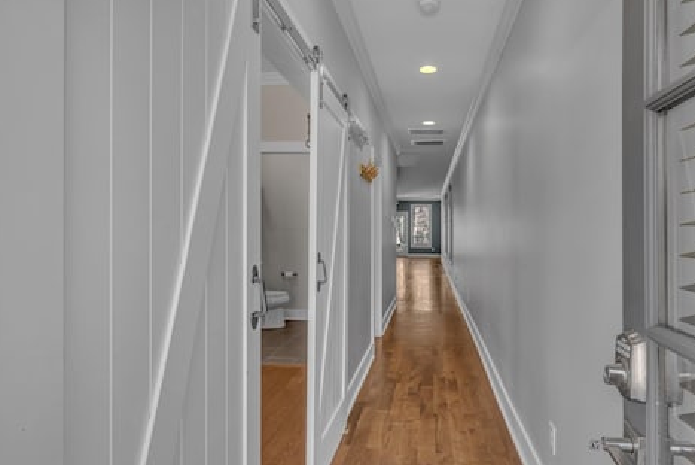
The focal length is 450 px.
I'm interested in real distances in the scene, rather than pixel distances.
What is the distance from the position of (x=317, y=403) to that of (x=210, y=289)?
3.84 feet

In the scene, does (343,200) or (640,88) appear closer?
(640,88)

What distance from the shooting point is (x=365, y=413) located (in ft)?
9.84

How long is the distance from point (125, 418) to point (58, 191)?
0.43 m

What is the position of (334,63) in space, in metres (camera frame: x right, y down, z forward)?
(-0.07, -1.00, 2.69)

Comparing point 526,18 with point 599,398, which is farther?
point 526,18

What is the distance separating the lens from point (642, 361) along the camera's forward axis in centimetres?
67

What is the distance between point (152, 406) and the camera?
931 mm

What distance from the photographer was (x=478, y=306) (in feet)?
15.4

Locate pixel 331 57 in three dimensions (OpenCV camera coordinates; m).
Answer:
(-0.08, -1.00, 2.61)

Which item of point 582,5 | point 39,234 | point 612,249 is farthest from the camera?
point 582,5

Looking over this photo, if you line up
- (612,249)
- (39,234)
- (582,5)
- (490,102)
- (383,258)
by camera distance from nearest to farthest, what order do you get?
(39,234)
(612,249)
(582,5)
(490,102)
(383,258)

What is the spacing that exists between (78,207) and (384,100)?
4.51 m

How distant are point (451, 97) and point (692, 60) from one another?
14.6ft

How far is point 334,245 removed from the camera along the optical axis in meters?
2.50

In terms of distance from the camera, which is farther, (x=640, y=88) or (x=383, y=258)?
(x=383, y=258)

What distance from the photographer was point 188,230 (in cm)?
107

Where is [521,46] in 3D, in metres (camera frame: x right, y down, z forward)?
(1.02, -1.08, 2.51)

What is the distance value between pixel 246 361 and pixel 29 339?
793 millimetres

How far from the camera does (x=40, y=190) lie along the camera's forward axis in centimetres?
66

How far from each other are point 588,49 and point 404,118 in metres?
4.39

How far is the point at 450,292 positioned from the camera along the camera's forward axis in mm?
8591

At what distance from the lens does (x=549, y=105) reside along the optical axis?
1.88m
